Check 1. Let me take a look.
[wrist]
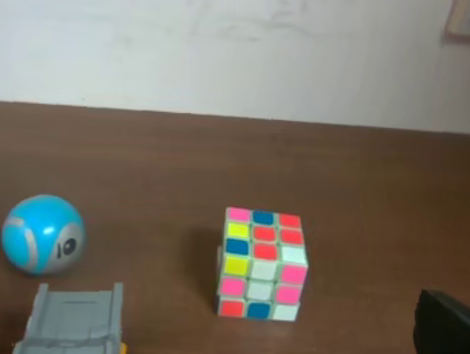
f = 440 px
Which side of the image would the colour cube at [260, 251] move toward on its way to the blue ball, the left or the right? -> left
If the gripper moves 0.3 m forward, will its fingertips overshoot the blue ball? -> yes
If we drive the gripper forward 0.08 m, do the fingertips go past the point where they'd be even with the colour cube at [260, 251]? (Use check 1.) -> no
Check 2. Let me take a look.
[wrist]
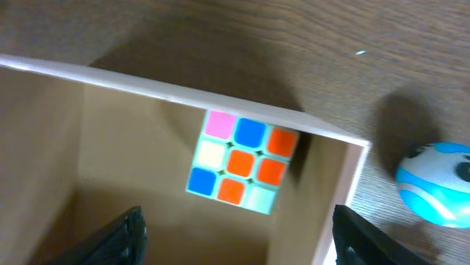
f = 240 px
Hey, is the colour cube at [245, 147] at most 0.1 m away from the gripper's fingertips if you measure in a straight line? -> yes
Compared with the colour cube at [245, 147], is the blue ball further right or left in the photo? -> right
